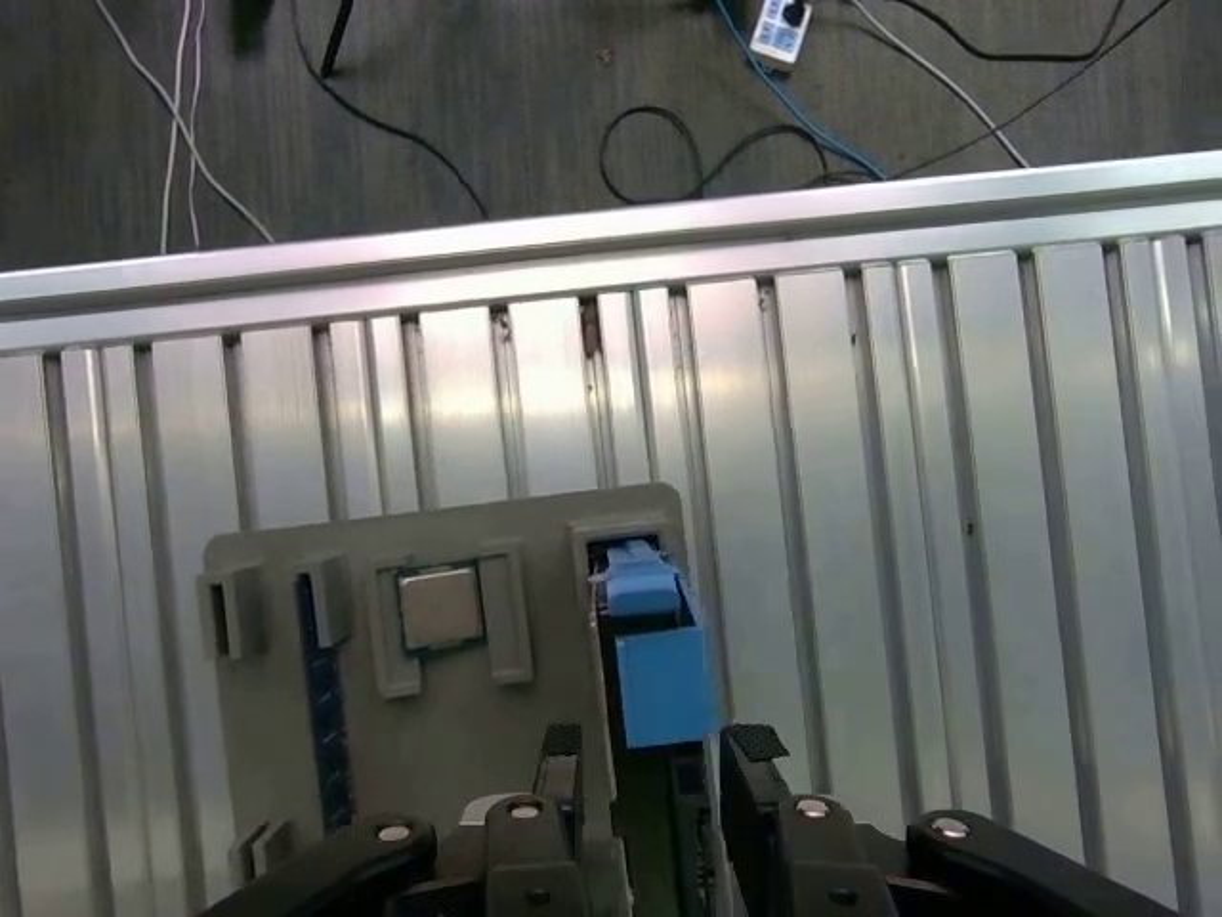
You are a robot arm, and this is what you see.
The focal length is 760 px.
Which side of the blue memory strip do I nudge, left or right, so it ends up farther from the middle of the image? right
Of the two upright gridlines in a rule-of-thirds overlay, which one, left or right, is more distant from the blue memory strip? right
